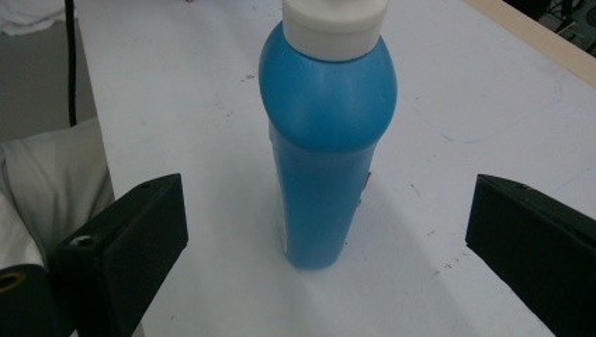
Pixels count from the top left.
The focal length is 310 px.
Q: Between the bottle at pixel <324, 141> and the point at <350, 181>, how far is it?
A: 3.1 centimetres.
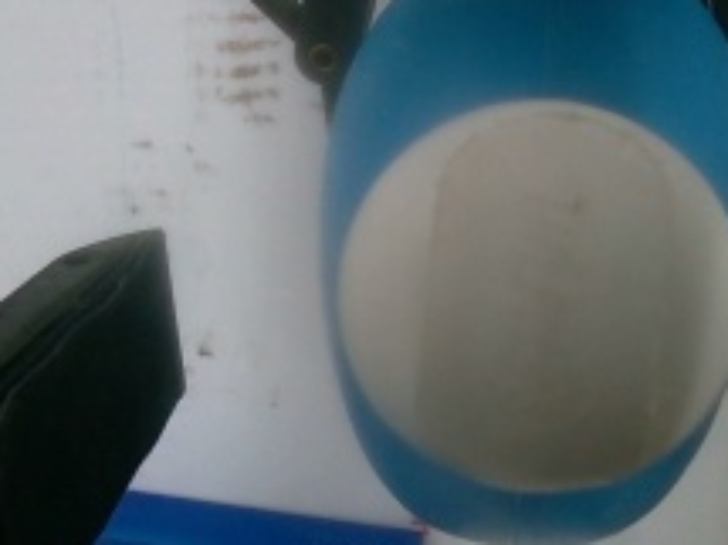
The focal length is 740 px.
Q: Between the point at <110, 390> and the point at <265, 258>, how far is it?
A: 27.0 centimetres.
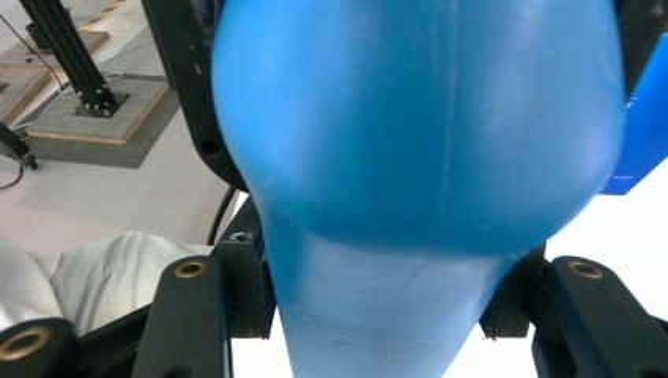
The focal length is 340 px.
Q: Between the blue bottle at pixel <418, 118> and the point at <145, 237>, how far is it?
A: 51.4 centimetres.
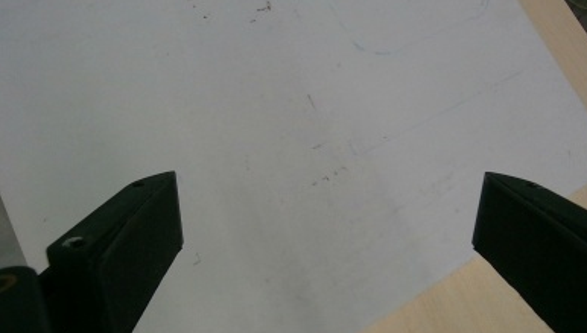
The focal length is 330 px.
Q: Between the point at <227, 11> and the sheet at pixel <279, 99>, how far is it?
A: 9.2 centimetres.
